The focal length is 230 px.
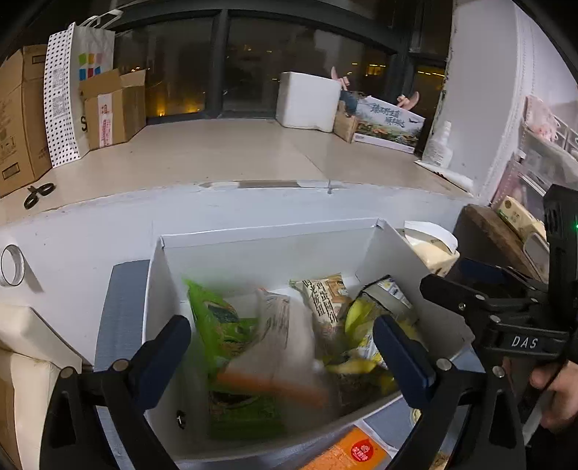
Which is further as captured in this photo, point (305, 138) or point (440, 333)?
point (305, 138)

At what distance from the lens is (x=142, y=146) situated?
0.411 metres

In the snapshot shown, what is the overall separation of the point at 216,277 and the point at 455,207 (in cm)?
60.4

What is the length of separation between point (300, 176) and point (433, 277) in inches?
10.27

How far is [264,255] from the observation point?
265 millimetres

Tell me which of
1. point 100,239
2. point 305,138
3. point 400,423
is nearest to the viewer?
point 400,423

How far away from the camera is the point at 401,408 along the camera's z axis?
0.193 meters

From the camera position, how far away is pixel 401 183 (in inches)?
16.37

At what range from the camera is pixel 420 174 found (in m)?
0.524

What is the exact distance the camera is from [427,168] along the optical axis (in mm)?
589

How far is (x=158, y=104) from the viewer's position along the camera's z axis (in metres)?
0.599

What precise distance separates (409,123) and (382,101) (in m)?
0.148

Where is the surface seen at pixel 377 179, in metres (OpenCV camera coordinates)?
(0.170, -0.108, 0.402)

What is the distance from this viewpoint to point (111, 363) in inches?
7.14

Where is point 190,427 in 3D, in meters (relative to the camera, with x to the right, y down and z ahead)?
(-0.098, 0.189, 0.146)

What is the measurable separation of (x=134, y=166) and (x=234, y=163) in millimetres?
188

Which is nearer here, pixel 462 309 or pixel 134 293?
pixel 462 309

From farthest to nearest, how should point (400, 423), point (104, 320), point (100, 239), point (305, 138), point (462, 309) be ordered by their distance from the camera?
point (305, 138), point (100, 239), point (104, 320), point (400, 423), point (462, 309)

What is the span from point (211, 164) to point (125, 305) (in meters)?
0.260

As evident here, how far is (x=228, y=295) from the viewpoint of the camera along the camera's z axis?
11.39 inches

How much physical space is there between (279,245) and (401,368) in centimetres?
20.4

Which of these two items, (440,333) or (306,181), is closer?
(440,333)

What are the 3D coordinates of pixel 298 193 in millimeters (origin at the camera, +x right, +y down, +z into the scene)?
(15, -63, 340)
